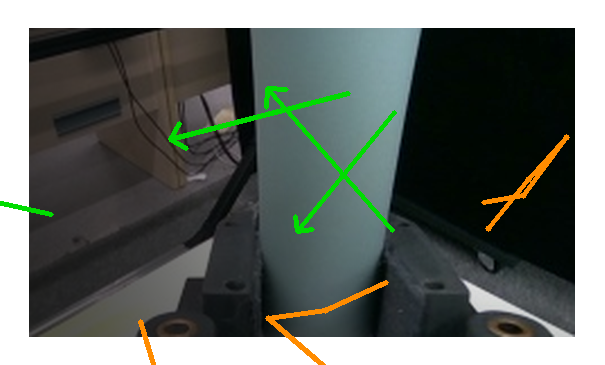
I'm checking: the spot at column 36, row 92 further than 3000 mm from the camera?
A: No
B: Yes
A
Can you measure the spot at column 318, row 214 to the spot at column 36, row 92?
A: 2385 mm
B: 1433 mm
B
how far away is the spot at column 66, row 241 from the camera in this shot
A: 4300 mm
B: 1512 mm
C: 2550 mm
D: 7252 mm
B
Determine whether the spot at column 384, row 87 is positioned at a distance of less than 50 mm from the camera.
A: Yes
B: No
B
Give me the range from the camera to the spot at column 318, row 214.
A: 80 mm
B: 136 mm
A
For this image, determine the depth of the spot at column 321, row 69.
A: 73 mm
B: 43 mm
A
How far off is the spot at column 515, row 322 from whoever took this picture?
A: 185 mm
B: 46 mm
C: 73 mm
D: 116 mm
C
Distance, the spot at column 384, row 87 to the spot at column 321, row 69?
10 mm
